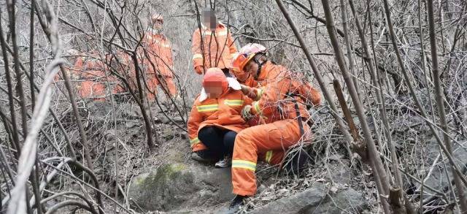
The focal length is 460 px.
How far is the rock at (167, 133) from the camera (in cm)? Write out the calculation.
Opposite edges: (161, 134), (174, 134)
True size ≈ 17.5 cm
Apparent size = 174 - 161 = 13 px
Depth = focal length * true size / apparent size = 460 * 17.5 / 13 = 619.2 cm
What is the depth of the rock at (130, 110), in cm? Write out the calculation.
Opposite edges: (117, 114), (142, 116)
True size ≈ 34.5 cm
Apparent size = sqrt((142 - 117)^2 + (116 - 114)^2) = 25 px
Depth = focal length * true size / apparent size = 460 * 34.5 / 25 = 634.8 cm
